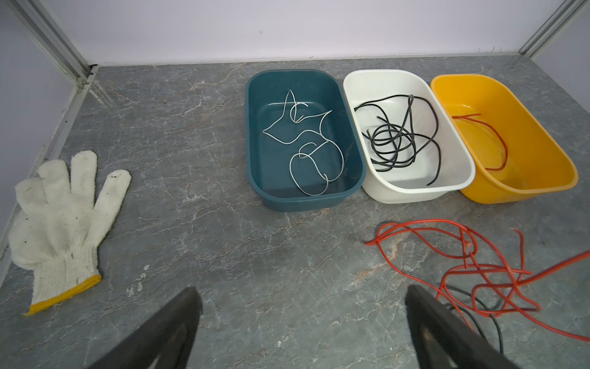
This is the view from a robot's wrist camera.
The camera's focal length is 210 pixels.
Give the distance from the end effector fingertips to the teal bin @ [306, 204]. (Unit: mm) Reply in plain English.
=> Right now, the teal bin @ [306, 204] is 186 millimetres from the gripper tips.
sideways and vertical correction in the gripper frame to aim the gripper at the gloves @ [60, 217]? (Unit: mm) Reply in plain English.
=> The in-plane displacement from the gripper axis to the gloves @ [60, 217] amounts to 324 millimetres left and 80 millimetres down.
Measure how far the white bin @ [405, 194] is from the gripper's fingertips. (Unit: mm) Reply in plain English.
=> Distance from the fingertips to the white bin @ [405, 194]: 240 millimetres.
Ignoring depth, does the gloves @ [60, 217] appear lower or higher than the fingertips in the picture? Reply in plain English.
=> The gloves @ [60, 217] is higher in the picture.
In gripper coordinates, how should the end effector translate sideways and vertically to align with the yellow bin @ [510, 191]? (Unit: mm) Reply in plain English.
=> In the gripper's frame, pointing the fingers straight at the yellow bin @ [510, 191] calls for a shift of 299 millimetres right and 54 millimetres down.
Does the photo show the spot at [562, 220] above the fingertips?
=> Yes.
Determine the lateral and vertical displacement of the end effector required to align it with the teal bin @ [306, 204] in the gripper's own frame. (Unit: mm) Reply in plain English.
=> Aligning the claw with the teal bin @ [306, 204] in the gripper's frame takes 14 millimetres right and 63 millimetres down.
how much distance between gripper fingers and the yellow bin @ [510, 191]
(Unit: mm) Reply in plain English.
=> The straight-line distance between the gripper tips and the yellow bin @ [510, 191] is 358 millimetres.
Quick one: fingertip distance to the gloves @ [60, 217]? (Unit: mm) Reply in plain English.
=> The straight-line distance between the gripper tips and the gloves @ [60, 217] is 378 millimetres.
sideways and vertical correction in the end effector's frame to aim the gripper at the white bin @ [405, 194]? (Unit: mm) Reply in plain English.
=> In the end effector's frame, pointing the fingers straight at the white bin @ [405, 194] calls for a shift of 148 millimetres right and 53 millimetres down.
